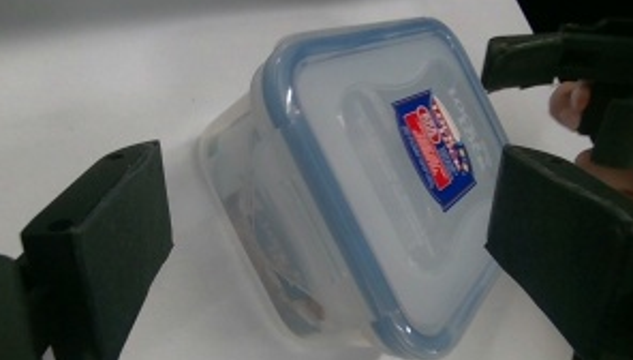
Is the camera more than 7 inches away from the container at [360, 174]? no
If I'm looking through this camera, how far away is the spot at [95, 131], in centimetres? 12.7 centimetres
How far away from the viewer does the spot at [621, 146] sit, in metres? 0.165 metres
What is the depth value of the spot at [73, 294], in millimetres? 68 millimetres
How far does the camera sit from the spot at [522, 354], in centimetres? 25.7 centimetres
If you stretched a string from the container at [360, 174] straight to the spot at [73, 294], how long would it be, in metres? 0.073 metres
